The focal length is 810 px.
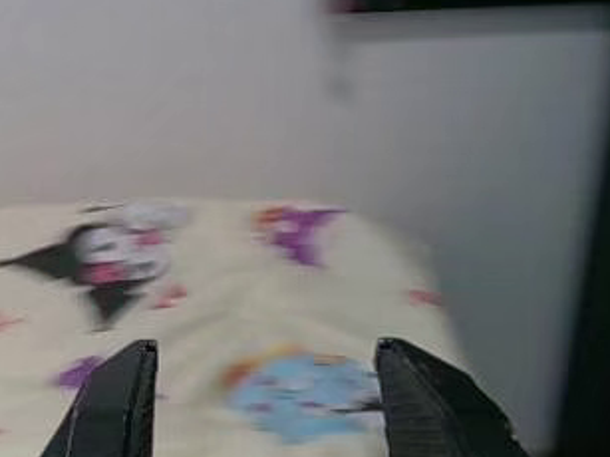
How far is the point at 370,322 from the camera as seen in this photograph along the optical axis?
0.89m

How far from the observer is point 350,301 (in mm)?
927

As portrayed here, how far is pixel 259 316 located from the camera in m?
0.90

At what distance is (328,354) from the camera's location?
2.709 ft

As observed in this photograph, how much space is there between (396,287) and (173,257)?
27.2 centimetres

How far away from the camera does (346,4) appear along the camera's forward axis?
42.49 inches

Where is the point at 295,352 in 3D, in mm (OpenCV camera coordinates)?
(-12, 128, 826)

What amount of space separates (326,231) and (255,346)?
24.8 centimetres

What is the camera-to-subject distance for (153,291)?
93.2 cm

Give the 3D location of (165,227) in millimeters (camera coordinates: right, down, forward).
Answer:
(-182, -1, 1030)

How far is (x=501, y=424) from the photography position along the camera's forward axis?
90 mm

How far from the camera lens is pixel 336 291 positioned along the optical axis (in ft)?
3.10

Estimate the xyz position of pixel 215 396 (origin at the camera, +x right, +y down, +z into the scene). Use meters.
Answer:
(-0.086, 0.160, 0.757)

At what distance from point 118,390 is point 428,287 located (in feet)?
2.91

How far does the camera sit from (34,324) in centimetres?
85.2
